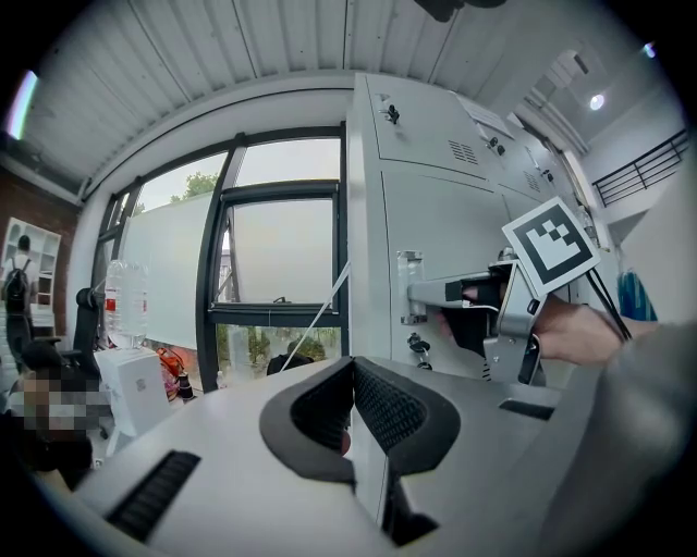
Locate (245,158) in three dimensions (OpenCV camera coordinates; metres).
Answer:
(-0.903, -1.042, 1.099)

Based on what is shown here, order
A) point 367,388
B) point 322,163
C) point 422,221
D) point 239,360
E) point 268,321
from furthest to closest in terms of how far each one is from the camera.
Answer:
point 322,163, point 239,360, point 268,321, point 422,221, point 367,388

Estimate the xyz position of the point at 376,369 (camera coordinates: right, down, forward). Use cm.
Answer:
(1.6, 5.4, 8.9)

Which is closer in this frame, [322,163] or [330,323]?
[330,323]

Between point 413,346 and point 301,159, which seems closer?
point 413,346

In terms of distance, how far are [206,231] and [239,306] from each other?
0.56 m

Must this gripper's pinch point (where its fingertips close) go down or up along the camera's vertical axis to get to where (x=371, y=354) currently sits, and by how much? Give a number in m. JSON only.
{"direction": "down", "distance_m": 0.050}

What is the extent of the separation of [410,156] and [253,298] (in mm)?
1187

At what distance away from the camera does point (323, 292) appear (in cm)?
106.1

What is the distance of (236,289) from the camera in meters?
1.05

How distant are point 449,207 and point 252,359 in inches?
51.78

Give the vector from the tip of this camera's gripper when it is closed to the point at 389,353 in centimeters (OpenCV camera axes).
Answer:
(4.7, 5.0, 10.0)

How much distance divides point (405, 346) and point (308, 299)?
91.9 centimetres

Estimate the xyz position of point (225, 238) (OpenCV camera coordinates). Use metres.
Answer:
(-0.898, -0.284, 1.015)

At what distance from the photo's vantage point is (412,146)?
26.3 cm

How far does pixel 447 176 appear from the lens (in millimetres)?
257

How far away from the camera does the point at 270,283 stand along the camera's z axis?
3.485 ft

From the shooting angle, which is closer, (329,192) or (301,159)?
(329,192)

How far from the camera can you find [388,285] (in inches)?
8.76

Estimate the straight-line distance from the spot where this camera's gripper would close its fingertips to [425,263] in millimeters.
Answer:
175

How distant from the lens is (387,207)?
23.9 centimetres

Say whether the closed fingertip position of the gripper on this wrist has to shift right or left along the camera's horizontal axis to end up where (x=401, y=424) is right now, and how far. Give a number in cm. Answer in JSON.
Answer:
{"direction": "right", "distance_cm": 1.7}

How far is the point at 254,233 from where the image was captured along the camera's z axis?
1.06m

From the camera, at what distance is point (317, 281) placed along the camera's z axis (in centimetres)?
106.4

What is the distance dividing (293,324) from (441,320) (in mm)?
805

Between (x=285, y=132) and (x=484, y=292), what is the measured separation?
1.73 m

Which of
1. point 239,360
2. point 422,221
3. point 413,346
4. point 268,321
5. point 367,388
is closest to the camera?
point 367,388
